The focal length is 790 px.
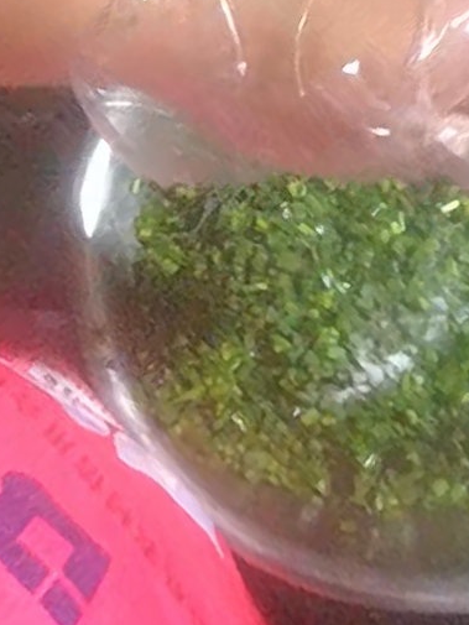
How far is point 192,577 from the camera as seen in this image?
31.5cm

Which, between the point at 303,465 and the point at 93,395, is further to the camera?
the point at 303,465

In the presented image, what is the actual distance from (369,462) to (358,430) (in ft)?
0.069

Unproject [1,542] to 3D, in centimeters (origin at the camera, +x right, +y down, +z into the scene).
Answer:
(-6.1, 6.0, 23.7)

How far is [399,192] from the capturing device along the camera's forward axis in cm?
45.9

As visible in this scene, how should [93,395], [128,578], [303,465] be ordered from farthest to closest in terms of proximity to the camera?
[303,465]
[93,395]
[128,578]

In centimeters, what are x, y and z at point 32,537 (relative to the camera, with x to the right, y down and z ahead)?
(-5.5, 6.1, 24.7)

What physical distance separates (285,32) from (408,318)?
26.7 cm

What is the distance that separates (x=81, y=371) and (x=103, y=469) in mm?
128

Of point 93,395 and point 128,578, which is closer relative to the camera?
point 128,578

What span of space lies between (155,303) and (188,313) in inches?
0.87

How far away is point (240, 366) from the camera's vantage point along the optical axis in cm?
45.6

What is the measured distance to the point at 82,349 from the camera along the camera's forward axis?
1.434 feet

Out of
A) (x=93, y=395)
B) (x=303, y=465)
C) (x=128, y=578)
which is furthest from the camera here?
(x=303, y=465)

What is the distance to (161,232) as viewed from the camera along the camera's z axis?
49.1 cm

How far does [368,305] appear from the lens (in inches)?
17.56

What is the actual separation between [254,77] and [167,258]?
28.7 cm

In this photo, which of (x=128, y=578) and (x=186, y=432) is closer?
(x=128, y=578)

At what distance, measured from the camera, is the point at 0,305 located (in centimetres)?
40.5

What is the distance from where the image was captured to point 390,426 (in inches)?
17.67

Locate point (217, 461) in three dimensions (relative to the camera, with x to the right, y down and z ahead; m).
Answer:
(-0.008, 0.079, 0.458)

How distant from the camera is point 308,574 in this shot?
42.7 centimetres

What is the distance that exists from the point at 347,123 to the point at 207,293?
267 millimetres
